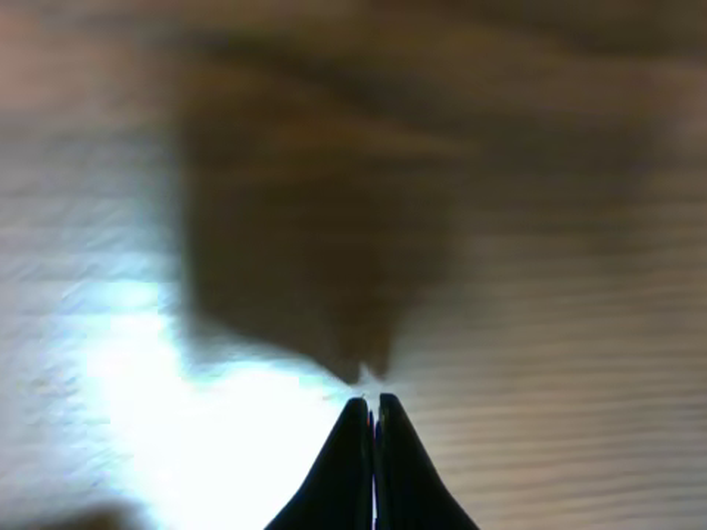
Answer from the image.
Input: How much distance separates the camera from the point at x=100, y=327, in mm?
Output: 95 mm
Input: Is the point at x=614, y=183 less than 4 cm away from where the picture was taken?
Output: nope
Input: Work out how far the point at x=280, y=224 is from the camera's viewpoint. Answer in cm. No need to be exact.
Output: 9 cm
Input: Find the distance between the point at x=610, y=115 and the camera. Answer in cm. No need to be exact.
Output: 9 cm
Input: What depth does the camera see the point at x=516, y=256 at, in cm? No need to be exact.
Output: 10 cm
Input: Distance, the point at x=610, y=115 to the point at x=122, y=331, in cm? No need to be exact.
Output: 11 cm
